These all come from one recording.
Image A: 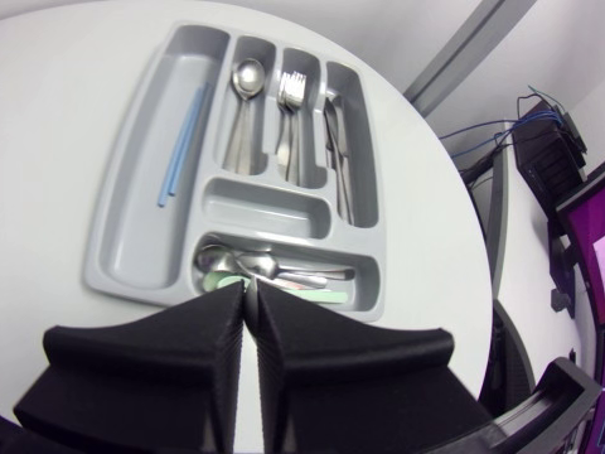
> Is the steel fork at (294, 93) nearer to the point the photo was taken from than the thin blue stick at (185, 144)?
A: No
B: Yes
A: No
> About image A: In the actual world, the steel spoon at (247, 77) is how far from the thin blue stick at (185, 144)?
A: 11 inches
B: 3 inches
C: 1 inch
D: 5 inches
D: 5 inches
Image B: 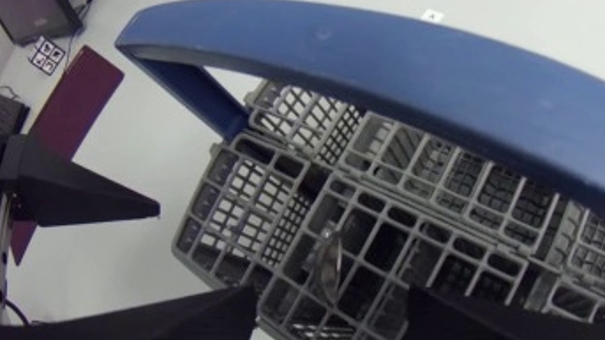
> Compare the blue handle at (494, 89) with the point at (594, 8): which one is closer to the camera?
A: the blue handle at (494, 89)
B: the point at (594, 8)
A: the blue handle at (494, 89)
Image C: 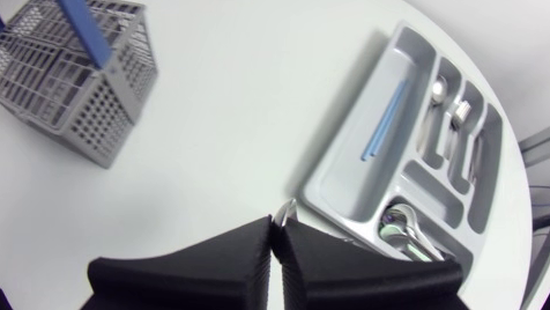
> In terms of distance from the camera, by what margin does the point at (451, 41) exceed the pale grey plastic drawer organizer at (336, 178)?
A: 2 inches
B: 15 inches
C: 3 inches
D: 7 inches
D: 7 inches
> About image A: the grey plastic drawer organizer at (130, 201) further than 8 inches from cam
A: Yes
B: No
A: Yes
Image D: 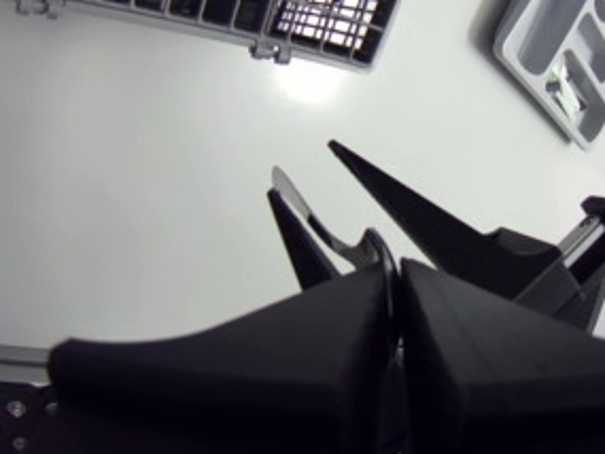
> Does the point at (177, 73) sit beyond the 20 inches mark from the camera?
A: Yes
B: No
B: No
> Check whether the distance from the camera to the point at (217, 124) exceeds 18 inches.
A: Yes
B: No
B: No
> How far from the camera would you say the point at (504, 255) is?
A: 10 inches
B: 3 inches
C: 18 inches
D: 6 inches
D: 6 inches
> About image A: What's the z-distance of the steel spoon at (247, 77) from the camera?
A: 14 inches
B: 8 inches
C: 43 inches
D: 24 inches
A: 14 inches
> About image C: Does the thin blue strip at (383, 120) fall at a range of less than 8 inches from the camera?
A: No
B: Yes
A: No
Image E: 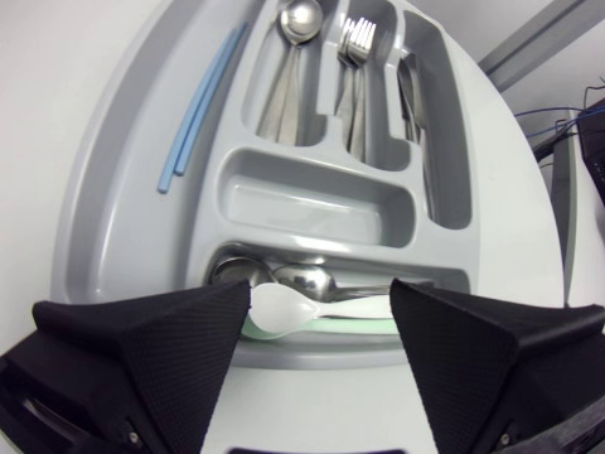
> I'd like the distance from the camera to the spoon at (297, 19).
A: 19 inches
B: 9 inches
B: 9 inches
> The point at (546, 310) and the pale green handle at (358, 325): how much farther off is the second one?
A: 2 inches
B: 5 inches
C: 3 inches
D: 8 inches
B: 5 inches
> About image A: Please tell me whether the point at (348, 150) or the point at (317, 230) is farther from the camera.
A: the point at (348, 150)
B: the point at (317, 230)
A: the point at (348, 150)
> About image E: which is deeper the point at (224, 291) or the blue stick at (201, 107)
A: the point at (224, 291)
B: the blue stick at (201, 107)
B: the blue stick at (201, 107)
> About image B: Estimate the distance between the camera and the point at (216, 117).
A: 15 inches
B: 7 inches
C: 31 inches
B: 7 inches
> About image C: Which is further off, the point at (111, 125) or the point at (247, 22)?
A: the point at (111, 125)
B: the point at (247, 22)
B: the point at (247, 22)
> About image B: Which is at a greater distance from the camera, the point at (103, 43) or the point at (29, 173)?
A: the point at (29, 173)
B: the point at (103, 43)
B: the point at (103, 43)
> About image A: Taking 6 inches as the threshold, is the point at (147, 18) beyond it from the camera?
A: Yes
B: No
A: Yes
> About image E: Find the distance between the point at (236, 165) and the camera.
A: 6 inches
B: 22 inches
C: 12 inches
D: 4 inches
A: 6 inches
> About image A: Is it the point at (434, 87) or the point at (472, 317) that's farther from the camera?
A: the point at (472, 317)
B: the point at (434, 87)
B: the point at (434, 87)
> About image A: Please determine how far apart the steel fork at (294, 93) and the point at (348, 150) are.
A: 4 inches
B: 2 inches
A: 4 inches
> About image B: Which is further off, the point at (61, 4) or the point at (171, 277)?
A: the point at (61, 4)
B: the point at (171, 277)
A: the point at (61, 4)
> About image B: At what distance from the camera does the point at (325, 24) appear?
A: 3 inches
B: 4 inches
A: 3 inches
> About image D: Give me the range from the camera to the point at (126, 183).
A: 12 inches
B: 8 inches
A: 12 inches
